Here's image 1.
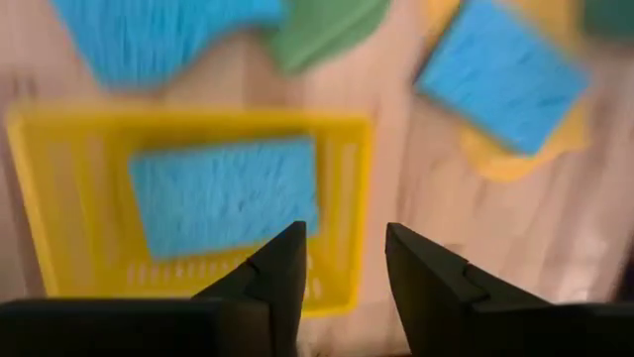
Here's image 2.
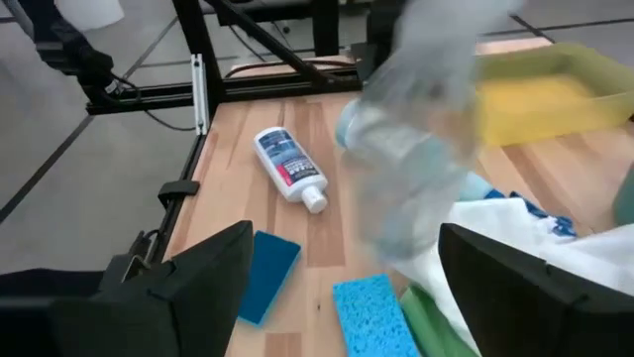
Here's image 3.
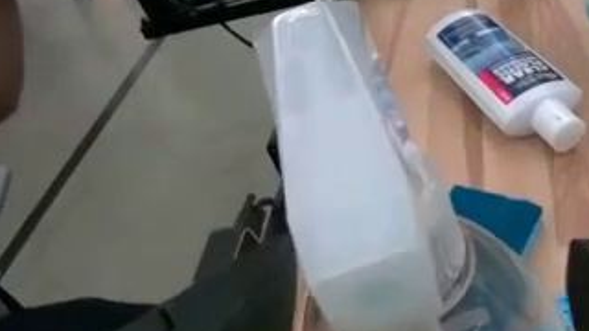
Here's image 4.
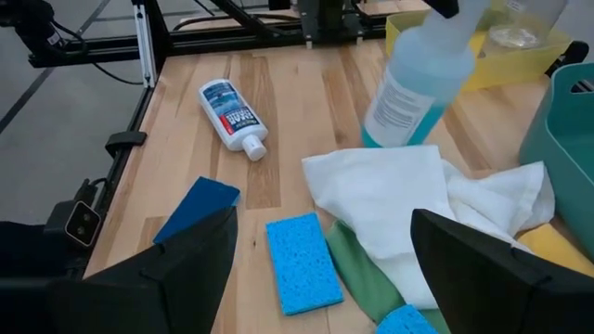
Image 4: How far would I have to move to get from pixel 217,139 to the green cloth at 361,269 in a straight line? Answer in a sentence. They're about 29.2 centimeters apart.
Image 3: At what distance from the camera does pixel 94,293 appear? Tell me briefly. 175.7 centimeters from the camera.
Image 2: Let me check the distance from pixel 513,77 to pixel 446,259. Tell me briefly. Straight line: 68.1 centimeters.
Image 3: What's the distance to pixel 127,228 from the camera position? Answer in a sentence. The camera is 191.8 centimeters from pixel 127,228.
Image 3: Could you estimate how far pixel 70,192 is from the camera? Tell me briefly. 219.7 centimeters.
